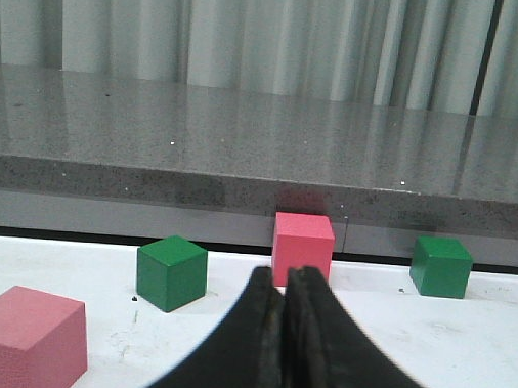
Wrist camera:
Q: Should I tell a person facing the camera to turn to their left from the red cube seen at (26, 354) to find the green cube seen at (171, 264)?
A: yes
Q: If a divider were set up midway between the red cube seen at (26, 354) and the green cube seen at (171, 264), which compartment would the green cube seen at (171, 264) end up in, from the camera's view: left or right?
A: right
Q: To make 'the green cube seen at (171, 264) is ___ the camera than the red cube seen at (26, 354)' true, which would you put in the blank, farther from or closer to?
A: farther from
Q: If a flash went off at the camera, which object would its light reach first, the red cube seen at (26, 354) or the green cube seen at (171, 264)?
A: the red cube
